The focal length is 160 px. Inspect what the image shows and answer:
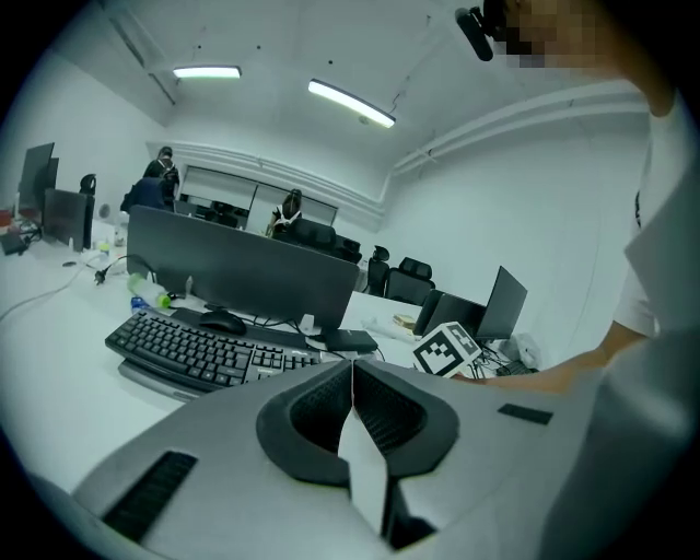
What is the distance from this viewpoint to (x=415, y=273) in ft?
5.515

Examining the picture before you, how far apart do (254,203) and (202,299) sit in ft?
11.147

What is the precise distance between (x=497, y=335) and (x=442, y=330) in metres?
0.936

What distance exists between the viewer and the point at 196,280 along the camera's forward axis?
0.385 meters

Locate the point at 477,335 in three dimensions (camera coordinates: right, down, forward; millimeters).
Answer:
(597, 265, 647)

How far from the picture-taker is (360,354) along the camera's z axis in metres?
0.492

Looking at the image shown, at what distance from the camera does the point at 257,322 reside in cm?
45.0

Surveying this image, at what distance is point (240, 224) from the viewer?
292.5cm

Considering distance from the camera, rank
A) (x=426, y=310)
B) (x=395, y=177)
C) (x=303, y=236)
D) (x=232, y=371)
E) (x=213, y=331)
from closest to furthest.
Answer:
(x=232, y=371) → (x=213, y=331) → (x=426, y=310) → (x=303, y=236) → (x=395, y=177)

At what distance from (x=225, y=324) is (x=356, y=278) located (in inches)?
14.98

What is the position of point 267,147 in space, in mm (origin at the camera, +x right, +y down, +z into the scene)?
(-1482, -2355, 2291)

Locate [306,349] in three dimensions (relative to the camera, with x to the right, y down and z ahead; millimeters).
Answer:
(-102, 163, 359)

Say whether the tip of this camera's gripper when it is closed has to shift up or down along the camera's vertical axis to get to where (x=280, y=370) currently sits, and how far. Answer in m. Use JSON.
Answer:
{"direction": "down", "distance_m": 0.120}

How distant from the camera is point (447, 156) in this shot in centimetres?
207.0

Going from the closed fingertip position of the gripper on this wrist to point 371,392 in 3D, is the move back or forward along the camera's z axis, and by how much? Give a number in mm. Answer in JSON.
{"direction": "back", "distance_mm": 23}

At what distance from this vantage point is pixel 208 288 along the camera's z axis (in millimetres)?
402

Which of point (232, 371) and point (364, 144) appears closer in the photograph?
point (232, 371)

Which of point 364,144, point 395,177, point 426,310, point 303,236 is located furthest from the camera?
point 395,177

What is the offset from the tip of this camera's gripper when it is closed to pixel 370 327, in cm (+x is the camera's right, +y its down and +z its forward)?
(7.5, 15.4, 57.9)

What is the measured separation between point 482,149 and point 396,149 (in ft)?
5.452

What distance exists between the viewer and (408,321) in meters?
0.832

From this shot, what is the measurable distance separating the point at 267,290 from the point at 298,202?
6.749 feet

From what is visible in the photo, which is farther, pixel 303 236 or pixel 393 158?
pixel 393 158

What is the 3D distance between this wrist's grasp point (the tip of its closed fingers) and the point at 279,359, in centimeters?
26.8

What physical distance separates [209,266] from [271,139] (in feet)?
10.686

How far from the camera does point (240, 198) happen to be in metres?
2.839
